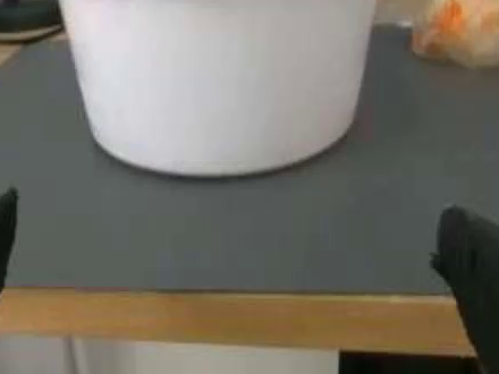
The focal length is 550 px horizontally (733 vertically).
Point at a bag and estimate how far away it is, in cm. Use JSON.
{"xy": [488, 17], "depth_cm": 42.6}
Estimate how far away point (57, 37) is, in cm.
62.3
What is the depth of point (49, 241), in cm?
29.7
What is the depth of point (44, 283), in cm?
27.3
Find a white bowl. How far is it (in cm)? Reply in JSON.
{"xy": [219, 34], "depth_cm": 28.6}
